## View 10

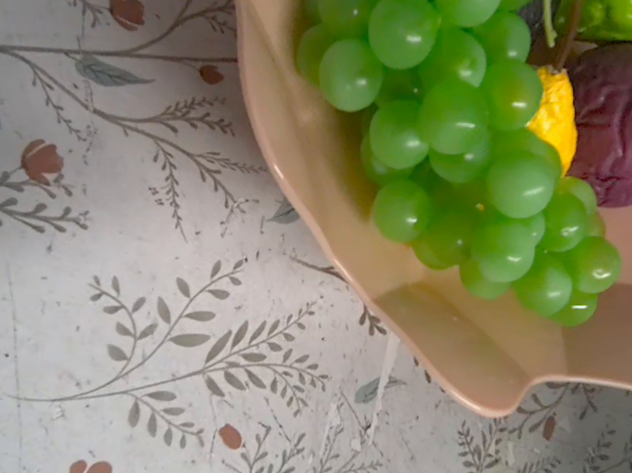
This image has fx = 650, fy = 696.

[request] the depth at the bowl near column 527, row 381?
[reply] 21.3 cm.
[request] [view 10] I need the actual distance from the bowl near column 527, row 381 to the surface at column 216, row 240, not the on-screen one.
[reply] 11.3 cm.
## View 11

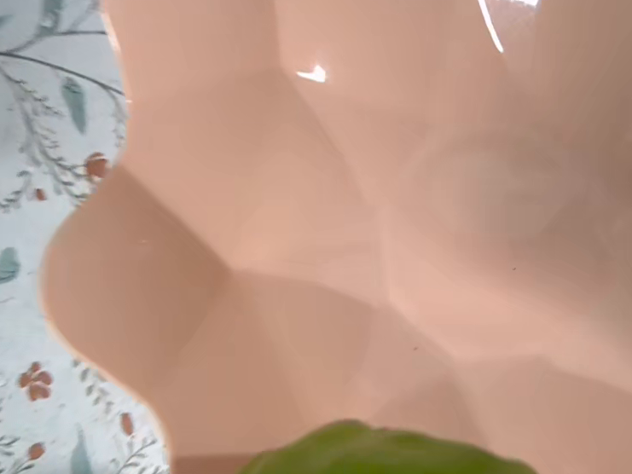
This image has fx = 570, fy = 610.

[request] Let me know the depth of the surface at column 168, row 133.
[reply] 19.4 cm.
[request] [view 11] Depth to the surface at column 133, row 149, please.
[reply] 19.1 cm.
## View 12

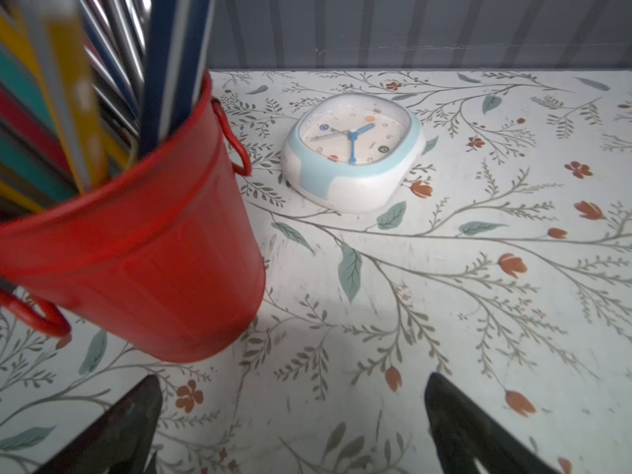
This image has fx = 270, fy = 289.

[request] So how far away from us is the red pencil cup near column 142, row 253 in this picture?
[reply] 7.7 cm.
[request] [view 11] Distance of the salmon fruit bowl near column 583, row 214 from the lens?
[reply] 18.4 cm.
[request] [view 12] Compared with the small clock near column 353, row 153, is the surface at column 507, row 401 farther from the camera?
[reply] No.
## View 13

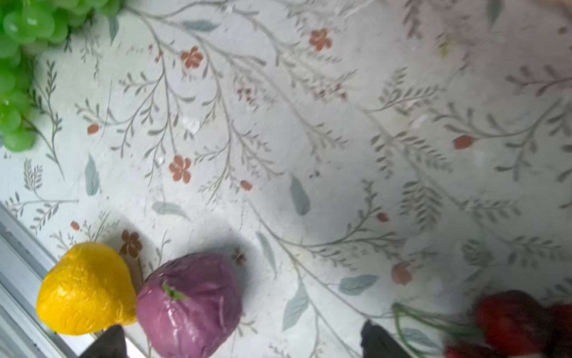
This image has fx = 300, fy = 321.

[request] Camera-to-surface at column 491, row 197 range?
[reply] 18.7 cm.
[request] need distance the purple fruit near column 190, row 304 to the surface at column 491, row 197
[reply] 17.5 cm.
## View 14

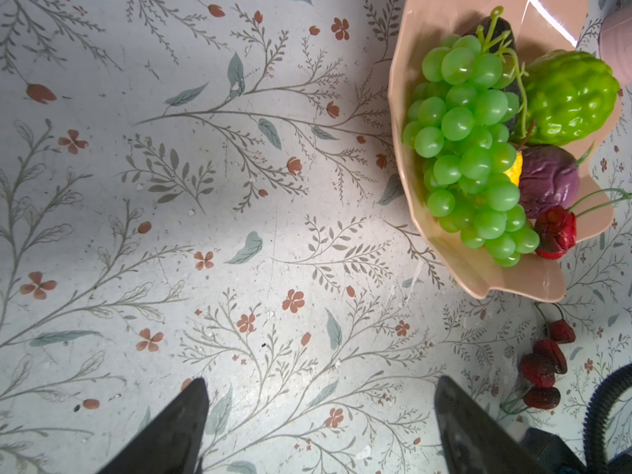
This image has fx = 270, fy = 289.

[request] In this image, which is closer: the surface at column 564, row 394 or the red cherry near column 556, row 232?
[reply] The red cherry near column 556, row 232.
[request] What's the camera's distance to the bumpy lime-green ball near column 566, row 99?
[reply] 19.9 cm.
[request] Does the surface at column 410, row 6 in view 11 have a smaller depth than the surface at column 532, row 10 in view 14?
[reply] Yes.
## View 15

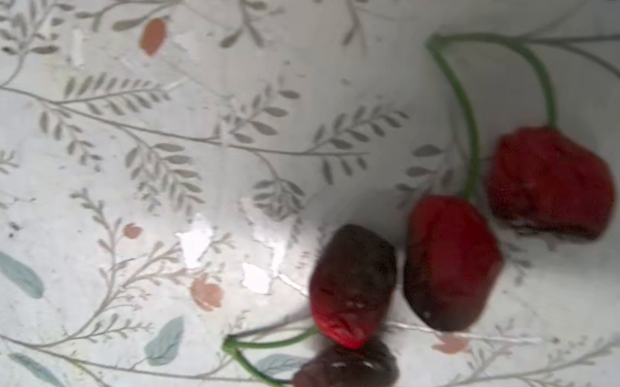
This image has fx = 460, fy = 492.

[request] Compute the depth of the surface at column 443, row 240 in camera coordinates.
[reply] 12.1 cm.
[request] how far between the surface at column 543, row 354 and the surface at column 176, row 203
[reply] 12.4 cm.
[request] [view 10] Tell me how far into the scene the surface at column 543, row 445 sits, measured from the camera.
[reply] 29.1 cm.
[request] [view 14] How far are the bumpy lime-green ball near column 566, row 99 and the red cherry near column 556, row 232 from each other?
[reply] 9.3 cm.
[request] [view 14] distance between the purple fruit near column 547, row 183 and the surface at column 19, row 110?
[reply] 34.7 cm.
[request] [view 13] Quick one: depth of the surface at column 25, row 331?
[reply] 21.7 cm.
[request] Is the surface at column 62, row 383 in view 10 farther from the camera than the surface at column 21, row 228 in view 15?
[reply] Yes.
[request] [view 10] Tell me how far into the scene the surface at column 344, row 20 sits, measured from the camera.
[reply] 18.7 cm.
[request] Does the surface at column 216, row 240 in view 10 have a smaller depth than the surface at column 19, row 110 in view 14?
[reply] No.
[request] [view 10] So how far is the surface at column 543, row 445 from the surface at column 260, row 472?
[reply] 14.2 cm.
